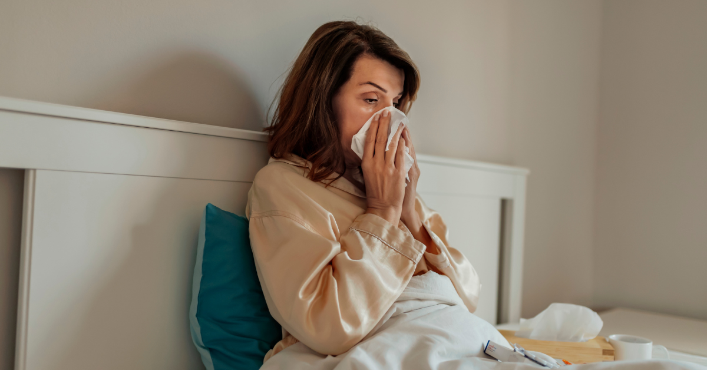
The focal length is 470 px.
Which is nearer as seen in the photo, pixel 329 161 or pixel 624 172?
pixel 329 161

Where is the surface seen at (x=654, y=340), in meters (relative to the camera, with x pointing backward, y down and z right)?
(-1.55, 0.52, 1.00)

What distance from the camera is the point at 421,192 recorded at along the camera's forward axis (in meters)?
1.45

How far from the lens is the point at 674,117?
7.09 ft

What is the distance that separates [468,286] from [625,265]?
159 cm

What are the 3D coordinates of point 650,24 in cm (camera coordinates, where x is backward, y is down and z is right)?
(-227, -78, 144)

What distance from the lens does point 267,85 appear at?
3.76ft

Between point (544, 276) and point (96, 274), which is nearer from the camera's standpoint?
point (96, 274)

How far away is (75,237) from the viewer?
78 centimetres

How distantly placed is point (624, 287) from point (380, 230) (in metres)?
1.95

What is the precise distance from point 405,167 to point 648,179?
70.1 inches

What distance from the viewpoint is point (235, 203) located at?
1.02 m

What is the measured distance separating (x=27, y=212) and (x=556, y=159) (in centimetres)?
209

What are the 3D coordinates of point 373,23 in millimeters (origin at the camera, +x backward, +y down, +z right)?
(-1408, -485, 59)

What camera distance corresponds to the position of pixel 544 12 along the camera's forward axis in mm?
2094

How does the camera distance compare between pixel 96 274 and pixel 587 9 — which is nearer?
pixel 96 274

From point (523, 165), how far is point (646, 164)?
0.71 m

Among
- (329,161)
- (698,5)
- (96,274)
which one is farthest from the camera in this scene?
(698,5)

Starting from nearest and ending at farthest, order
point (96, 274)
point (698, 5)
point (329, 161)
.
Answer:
point (96, 274), point (329, 161), point (698, 5)

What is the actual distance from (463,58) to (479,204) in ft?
1.77

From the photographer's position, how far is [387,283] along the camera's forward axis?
861 mm

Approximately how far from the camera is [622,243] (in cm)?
233

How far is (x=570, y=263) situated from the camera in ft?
7.55
